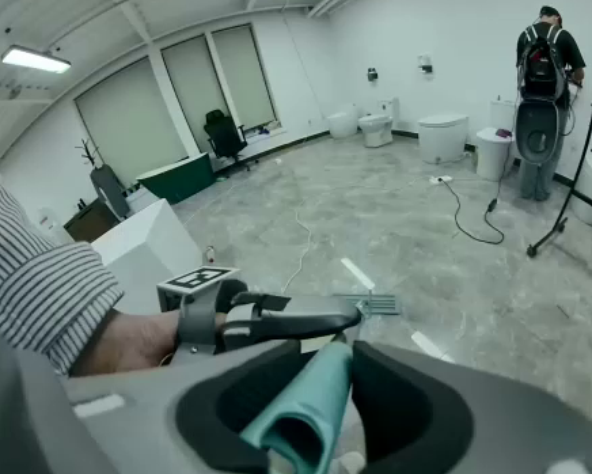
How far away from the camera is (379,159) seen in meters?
2.385

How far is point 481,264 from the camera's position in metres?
0.865

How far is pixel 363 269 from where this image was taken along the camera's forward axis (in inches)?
44.42

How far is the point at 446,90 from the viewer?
1930mm

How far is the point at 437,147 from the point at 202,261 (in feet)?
8.607

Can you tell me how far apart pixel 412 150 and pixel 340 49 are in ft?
9.349

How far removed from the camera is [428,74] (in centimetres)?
202.1

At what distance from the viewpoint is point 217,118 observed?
3430 mm

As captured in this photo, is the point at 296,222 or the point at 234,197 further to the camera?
the point at 234,197

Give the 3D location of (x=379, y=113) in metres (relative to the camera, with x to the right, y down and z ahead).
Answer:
(1.287, -2.007, 2.822)

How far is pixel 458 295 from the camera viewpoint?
79.8cm

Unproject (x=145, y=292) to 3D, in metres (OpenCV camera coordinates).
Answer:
(-0.853, 0.306, 1.030)

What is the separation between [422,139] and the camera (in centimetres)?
190.1

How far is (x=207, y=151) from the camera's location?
3774 millimetres

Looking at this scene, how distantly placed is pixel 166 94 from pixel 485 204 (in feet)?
15.734

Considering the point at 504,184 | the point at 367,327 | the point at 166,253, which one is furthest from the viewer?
the point at 504,184

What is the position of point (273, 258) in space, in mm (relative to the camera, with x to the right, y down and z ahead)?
(-160, 153, 1449)

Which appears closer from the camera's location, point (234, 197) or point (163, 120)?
point (234, 197)

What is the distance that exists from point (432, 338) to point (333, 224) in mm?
1046

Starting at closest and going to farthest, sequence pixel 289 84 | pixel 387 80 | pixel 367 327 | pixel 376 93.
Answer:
pixel 367 327, pixel 387 80, pixel 376 93, pixel 289 84

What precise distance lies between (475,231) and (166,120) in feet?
15.463

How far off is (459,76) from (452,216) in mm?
2089

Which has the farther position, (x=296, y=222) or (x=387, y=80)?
(x=387, y=80)
